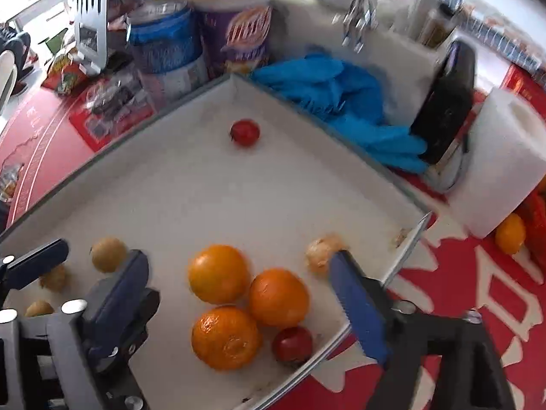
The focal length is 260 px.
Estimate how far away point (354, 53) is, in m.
0.18
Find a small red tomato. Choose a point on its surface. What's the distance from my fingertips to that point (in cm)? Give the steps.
Where the fingertips would meet: at (240, 253), depth ≈ 12.9 cm
Small red tomato: at (244, 133), depth ≈ 20.9 cm
Forward = object depth - fingertip depth = 20.9 - 12.9 = 8.0 cm
Right of the fingertips ≈ 0.4 cm
Down from the fingertips ≈ -7.4 cm
Distance = sqrt(forward^2 + right^2 + down^2) = sqrt(8.0^2 + 0.4^2 + (-7.4)^2) = 10.9 cm
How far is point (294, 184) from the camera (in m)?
0.20
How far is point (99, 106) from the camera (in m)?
0.25
